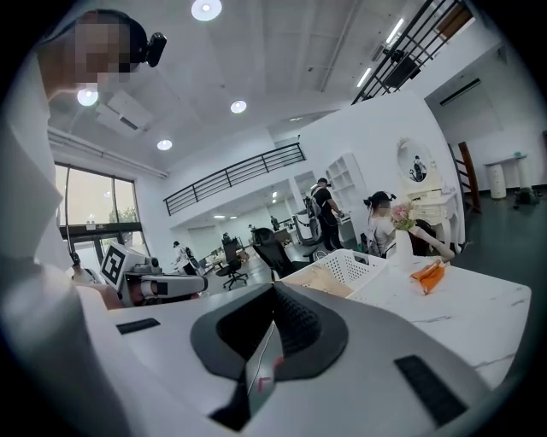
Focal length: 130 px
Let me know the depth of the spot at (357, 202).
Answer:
About 2.48 meters from the camera.
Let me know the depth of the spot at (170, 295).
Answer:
About 0.15 meters from the camera.
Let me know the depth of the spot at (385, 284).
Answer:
About 0.29 meters from the camera.
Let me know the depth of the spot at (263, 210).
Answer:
About 6.35 meters from the camera.
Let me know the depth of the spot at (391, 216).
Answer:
About 1.12 meters from the camera.
